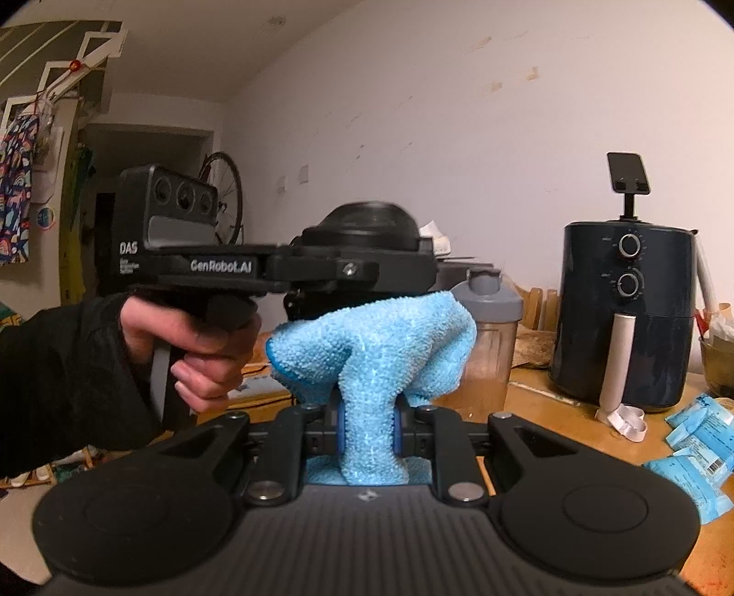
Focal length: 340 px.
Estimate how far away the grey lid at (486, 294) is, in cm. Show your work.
Physical size ≈ 6.8 cm
Edges: (468, 273), (511, 322)
Size in pixels = sqrt((511 - 468)^2 + (322 - 273)^2) = 65 px
Distance = focal length * physical size / size in pixels = 340 * 6.8 / 65 = 35.6 cm
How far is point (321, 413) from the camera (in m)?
0.097
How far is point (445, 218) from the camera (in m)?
1.091
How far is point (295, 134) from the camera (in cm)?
165.5
